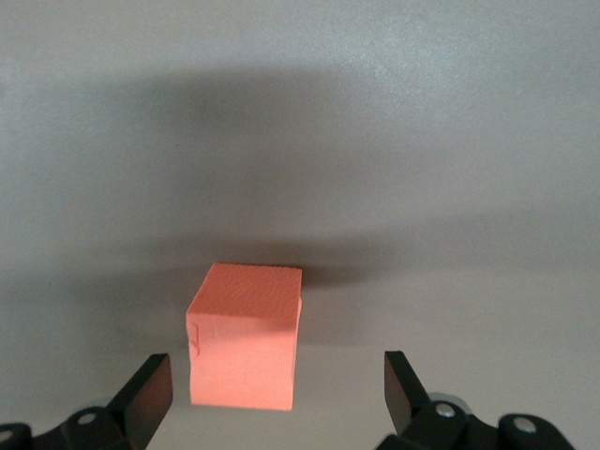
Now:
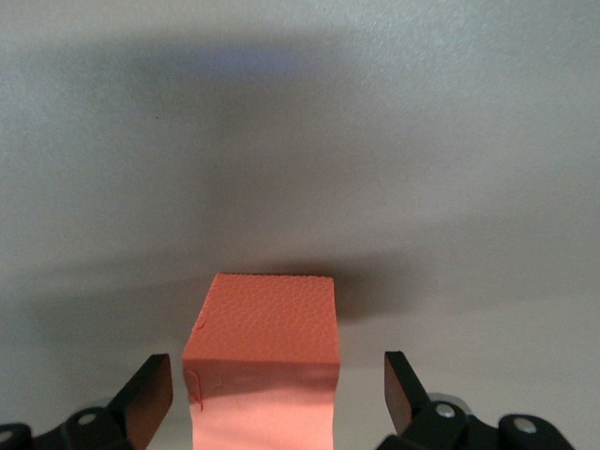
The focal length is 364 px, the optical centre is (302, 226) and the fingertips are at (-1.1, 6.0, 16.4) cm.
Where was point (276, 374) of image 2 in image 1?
[253, 328]
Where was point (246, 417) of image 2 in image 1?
[229, 363]
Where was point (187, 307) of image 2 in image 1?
[190, 285]
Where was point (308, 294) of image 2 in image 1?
[281, 279]
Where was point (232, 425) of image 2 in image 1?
[219, 368]
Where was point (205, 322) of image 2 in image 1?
[204, 292]
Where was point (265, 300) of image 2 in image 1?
[249, 281]
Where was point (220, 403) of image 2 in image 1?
[212, 349]
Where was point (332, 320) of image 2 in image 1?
[296, 296]
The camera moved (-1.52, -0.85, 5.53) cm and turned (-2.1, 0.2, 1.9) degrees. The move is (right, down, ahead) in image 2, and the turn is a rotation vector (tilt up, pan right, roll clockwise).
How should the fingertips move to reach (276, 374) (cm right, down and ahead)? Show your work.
Same point in image 1: (253, 328)
Lens distortion: small
Without the rotation = (253, 328) rotated by (2.1, -0.2, -1.9) degrees = (255, 315)
Shift in y = 315 - 374 = -59 px
Pixels from centre = 315 - 226 = 89 px
Depth = (focal length * move down - pixels from centre * move ahead) / shift = (364 * (-0.85) - 89 * 5.53) / (-59) = (-309.4 - 492.17) / (-59) = -801.57 / (-59) = 13.6 cm
Right of the camera = (x - centre x) * depth / focal length = (276 - 302) * 13.6 / 364 = -1.0 cm
Down from the camera = (y - centre y) * depth / focal length = (374 - 226) * 13.6 / 364 = 5.5 cm
From the fingertips = (right, down, depth) - fingertips = (-1.0, 5.5, 13.6) - (-1.1, 6.0, 16.4) = (0.1, -0.5, -2.8) cm
Between the fingers? maybe
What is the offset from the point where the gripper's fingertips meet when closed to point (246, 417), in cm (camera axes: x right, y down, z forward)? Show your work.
Same point in image 1: (229, 363)
Lens distortion: small
Without the rotation = (229, 363) rotated by (2.1, -0.2, -1.9) degrees = (233, 350)
Shift in y = 350 - 417 = -67 px
Pixels from centre = 350 - 226 = 124 px
Depth = (focal length * move down - pixels from centre * move ahead) / shift = (364 * (-0.85) - 124 * 5.53) / (-67) = (-309.4 - 685.72) / (-67) = -995.12 / (-67) = 14.9 cm
Right of the camera = (x - centre x) * depth / focal length = (246 - 302) * 14.9 / 364 = -2.3 cm
Down from the camera = (y - centre y) * depth / focal length = (417 - 226) * 14.9 / 364 = 7.8 cm
From the fingertips = (right, down, depth) - fingertips = (-2.3, 7.8, 14.9) - (-1.1, 6.0, 16.4) = (-1.2, 1.8, -1.5) cm
Between the fingers? maybe
